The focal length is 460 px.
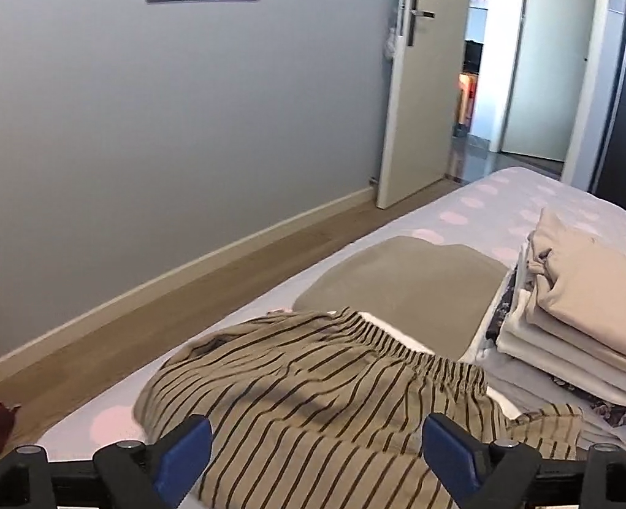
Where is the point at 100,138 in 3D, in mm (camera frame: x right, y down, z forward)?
(-504, -296, 1006)

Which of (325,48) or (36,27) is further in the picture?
(325,48)

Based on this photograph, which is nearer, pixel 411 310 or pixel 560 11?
pixel 411 310

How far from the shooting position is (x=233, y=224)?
1400 millimetres

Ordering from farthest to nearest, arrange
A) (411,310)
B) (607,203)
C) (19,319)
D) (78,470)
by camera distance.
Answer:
(607,203)
(19,319)
(411,310)
(78,470)

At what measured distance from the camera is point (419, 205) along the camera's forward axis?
6.006 ft

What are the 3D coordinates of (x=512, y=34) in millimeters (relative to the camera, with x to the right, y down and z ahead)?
(1087, -1281, 2213)

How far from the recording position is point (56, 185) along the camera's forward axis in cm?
96.8

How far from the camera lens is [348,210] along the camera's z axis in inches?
68.43

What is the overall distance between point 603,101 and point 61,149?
6.290ft

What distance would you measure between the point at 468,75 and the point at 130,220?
7.265 ft

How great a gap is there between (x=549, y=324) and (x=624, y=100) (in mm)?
1758

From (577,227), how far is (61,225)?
4.268 feet

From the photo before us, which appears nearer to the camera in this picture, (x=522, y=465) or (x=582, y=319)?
(x=522, y=465)

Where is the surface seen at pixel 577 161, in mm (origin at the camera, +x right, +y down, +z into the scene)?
(1130, -447, 1746)

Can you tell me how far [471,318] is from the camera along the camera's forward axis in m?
0.60

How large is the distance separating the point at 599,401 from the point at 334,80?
4.160 feet

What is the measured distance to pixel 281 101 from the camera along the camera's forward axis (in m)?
1.33

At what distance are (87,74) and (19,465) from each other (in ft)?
3.49

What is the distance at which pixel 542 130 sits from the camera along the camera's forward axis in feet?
7.87

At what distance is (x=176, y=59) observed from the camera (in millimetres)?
1059

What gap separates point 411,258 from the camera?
70.7cm

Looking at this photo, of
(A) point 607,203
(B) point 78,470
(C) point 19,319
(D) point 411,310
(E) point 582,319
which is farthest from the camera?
(A) point 607,203
